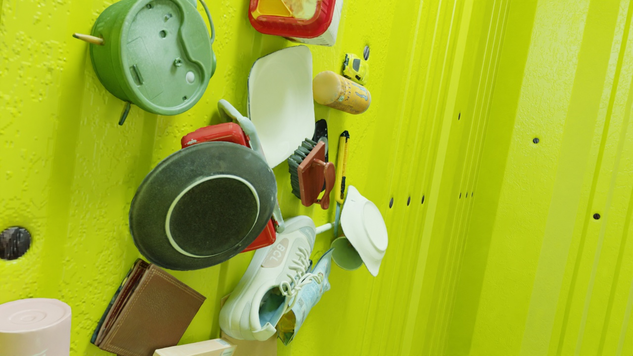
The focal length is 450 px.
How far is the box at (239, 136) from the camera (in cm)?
60.7
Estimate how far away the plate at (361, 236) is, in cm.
94.9
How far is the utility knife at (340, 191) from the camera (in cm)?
91.9
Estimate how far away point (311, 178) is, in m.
0.71
